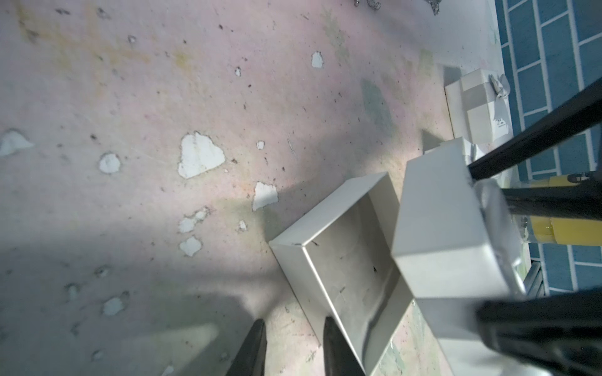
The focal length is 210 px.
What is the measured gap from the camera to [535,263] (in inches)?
18.99

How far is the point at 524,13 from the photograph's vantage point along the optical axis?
44.3 cm

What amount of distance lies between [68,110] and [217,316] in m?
0.089

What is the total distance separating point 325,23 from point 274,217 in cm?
12.9

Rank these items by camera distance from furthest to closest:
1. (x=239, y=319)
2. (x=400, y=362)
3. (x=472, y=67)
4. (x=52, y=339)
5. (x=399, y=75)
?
1. (x=472, y=67)
2. (x=399, y=75)
3. (x=400, y=362)
4. (x=239, y=319)
5. (x=52, y=339)

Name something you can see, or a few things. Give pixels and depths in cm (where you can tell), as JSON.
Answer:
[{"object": "open box", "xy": [326, 217]}, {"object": "tabletop", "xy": [162, 98], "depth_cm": 8.6}]

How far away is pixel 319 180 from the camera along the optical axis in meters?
0.129

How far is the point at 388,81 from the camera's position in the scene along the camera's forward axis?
18.2 cm

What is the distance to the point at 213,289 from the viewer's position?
3.58 inches

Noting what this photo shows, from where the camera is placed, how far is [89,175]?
7.2cm

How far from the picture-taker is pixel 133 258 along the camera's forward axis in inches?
3.04

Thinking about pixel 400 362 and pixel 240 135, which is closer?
pixel 240 135

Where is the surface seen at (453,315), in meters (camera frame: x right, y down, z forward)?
(0.051, 0.034, 0.068)

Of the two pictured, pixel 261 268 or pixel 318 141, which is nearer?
pixel 261 268

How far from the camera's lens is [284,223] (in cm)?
11.3

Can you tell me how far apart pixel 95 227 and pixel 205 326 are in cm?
5.4

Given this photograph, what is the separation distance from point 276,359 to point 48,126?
124 mm

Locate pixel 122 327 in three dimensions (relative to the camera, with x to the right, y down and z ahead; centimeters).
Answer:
(-6.0, 4.1, 7.4)
